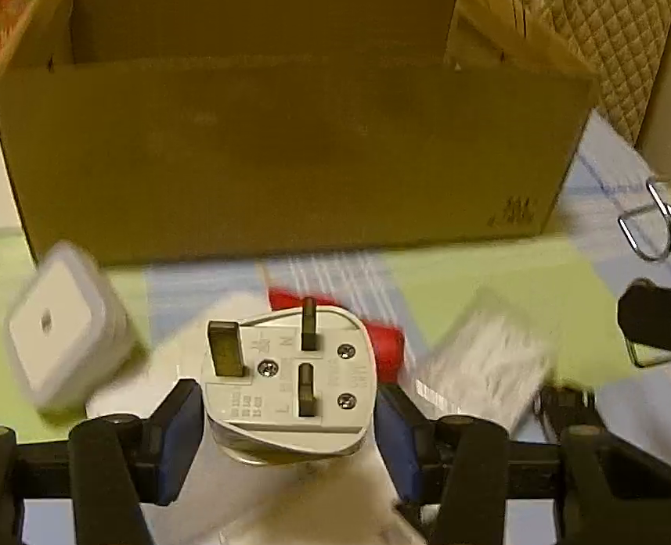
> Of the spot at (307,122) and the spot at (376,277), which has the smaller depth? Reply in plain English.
It's the spot at (307,122).
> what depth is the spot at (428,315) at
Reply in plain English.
Somewhere near 33.3cm.
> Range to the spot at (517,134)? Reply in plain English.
31.8cm, roughly.
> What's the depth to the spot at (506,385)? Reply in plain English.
The depth is 27.3cm.
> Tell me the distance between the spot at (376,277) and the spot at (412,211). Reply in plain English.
Around 4.4cm.
